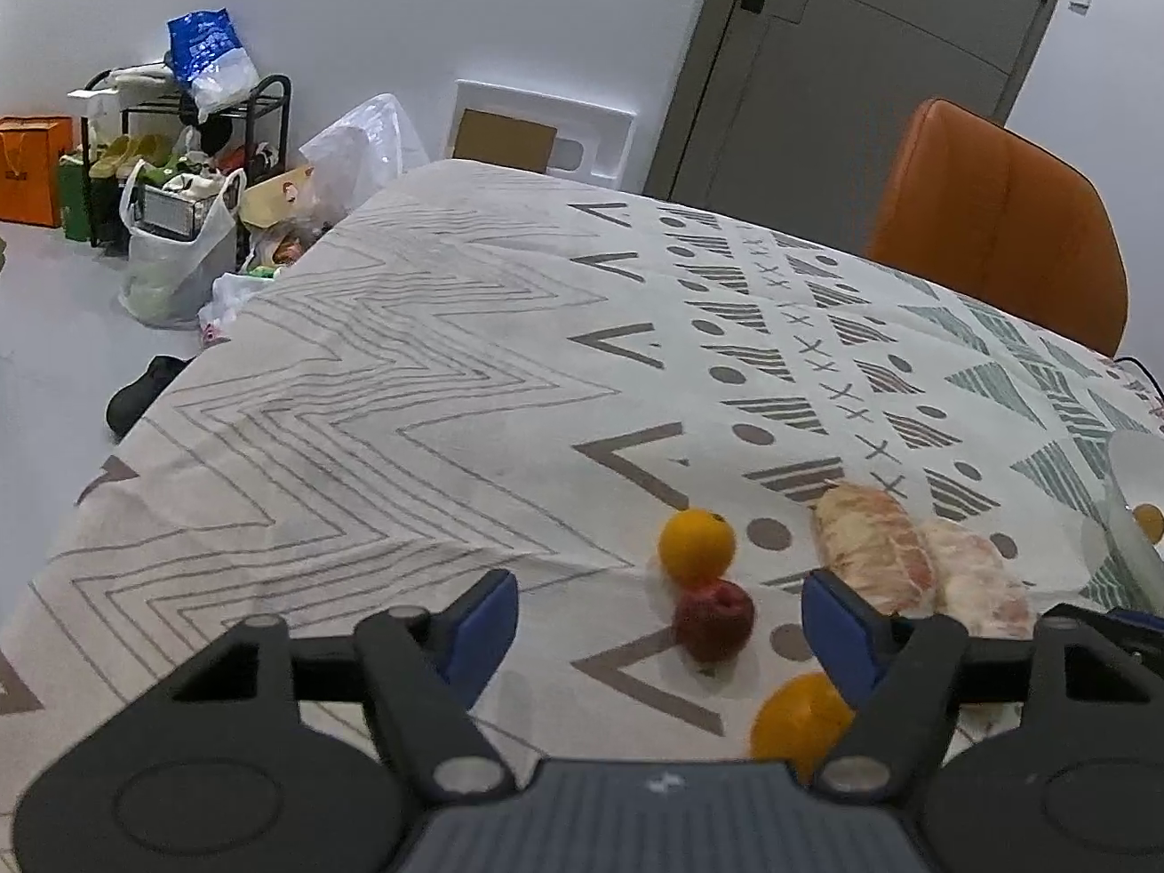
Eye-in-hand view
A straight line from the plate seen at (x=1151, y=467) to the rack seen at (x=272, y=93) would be 187.8 centimeters long.
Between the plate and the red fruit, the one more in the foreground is the red fruit.
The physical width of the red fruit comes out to 2.4 centimeters.
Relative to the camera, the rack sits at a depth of 133.3 centimeters.
